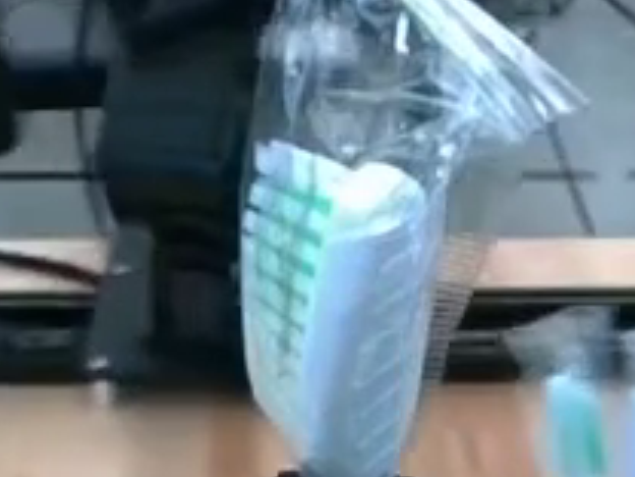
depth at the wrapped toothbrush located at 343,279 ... 9.3cm
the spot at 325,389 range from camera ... 9.6cm
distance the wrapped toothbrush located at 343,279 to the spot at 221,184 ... 39.2cm
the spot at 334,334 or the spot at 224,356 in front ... the spot at 334,334
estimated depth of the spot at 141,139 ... 49.0cm
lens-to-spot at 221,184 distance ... 48.1cm
